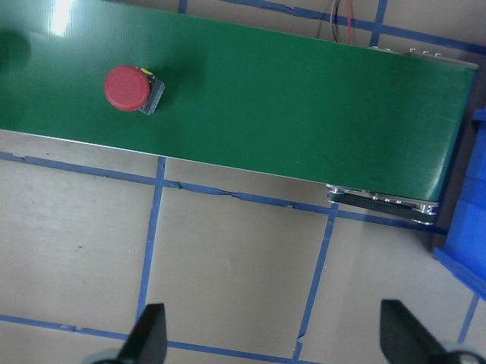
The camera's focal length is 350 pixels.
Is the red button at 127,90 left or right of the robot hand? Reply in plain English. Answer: The side of the gripper that the red button at 127,90 is on is the left.
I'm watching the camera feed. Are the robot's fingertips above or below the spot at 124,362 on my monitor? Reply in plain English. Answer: The robot's fingertips appear above the spot at 124,362 in the photo.
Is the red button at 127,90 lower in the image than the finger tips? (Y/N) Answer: N.
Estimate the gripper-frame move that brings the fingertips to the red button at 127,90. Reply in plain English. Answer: The TCP reaches the red button at 127,90 after a tool-frame translation of 121 millimetres to the left, 123 millimetres up and 182 millimetres forward.
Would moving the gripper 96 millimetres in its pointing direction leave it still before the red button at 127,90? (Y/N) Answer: Y
